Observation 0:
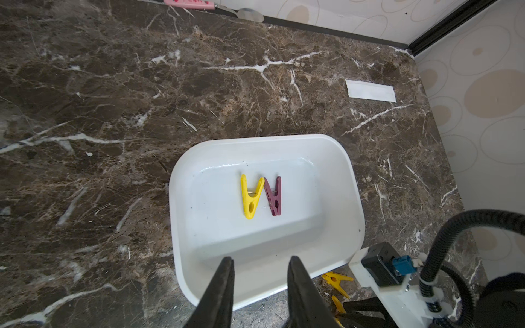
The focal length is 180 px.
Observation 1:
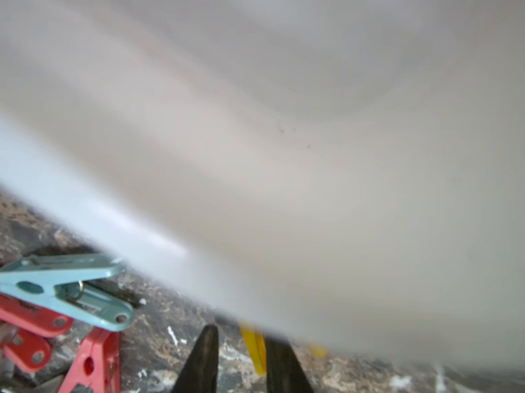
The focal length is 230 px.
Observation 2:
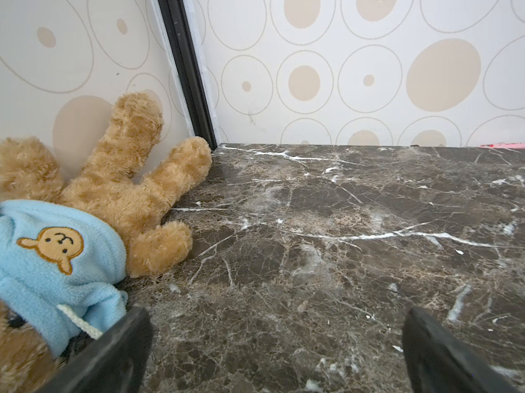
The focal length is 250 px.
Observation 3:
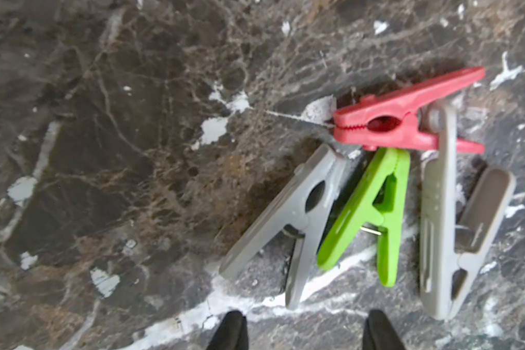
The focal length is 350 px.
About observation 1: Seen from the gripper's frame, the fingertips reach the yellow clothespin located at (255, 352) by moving 0.5 cm to the right, 0.1 cm down and 0.6 cm back.
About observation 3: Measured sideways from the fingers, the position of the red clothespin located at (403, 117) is 3.3 cm to the right.
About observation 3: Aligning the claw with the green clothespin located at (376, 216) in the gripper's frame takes 2.6 cm to the right and 0.8 cm up.
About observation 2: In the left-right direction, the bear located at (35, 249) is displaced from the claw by 17.1 cm to the left.
